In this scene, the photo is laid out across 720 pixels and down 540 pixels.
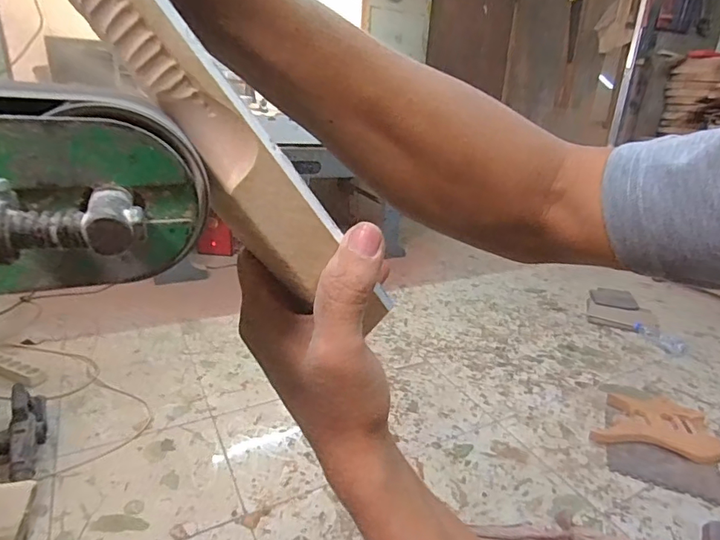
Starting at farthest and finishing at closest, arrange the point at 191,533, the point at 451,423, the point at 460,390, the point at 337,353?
the point at 460,390
the point at 451,423
the point at 191,533
the point at 337,353

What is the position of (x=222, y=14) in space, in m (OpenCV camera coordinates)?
(-0.062, -0.116, 0.222)

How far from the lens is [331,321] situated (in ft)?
0.710

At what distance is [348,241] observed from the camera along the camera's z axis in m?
0.225

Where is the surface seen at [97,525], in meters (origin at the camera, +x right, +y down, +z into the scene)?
(-0.594, 0.582, 1.127)

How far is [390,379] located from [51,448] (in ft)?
3.228

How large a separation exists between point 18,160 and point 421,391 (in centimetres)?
158.0

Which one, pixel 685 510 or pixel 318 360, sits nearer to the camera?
pixel 318 360

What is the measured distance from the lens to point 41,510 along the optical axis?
3.763 feet

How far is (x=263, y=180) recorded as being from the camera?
210 millimetres

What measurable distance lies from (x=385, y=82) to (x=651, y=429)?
1.564 metres

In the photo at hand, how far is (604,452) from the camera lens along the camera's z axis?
1374 millimetres

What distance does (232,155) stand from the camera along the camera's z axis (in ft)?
0.682

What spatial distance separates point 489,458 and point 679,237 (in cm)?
126.5

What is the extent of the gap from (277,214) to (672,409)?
173.9 centimetres

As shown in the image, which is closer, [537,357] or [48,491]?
[48,491]

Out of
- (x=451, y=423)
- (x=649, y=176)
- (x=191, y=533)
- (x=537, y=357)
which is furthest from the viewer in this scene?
(x=537, y=357)

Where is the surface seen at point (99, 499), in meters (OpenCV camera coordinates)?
(-0.624, 0.554, 1.194)

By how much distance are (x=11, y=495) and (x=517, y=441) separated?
1332mm

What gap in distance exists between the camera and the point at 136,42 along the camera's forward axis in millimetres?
192

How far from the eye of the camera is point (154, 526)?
1.129 m

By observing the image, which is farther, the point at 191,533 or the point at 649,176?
the point at 191,533

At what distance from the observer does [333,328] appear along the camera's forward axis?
0.216 metres
